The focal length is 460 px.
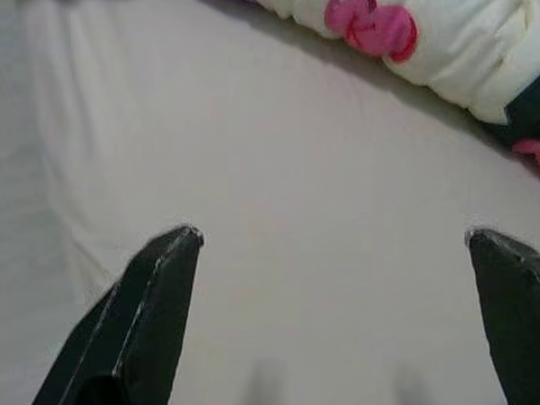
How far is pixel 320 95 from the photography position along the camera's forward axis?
1.036 feet

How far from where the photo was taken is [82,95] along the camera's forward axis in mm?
294

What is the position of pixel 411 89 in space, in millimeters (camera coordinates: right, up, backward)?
(104, 83, -331)

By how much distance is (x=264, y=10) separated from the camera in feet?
1.120

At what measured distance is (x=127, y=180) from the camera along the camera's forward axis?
269 millimetres

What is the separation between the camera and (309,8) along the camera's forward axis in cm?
30.8

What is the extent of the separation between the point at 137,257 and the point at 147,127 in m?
0.208

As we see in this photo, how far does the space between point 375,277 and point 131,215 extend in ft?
0.467

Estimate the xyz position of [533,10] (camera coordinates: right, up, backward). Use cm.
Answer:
(15.7, 11.5, -26.0)

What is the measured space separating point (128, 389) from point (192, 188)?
8.02 inches

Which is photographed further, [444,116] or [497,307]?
[444,116]

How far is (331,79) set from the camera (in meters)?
0.324

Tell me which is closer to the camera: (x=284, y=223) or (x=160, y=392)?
(x=160, y=392)

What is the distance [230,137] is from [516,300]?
8.86 inches

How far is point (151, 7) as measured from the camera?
0.327m

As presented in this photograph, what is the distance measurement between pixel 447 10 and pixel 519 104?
0.247 ft

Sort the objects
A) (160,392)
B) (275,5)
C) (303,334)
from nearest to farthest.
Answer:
1. (160,392)
2. (303,334)
3. (275,5)

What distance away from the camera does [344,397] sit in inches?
9.19

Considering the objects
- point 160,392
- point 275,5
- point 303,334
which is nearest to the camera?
point 160,392

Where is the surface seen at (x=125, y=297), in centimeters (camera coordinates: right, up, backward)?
(-2.4, -1.6, -8.0)

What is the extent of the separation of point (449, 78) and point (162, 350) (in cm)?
26.7

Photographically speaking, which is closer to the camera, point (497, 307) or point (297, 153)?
point (497, 307)

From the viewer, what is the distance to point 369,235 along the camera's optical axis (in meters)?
0.273
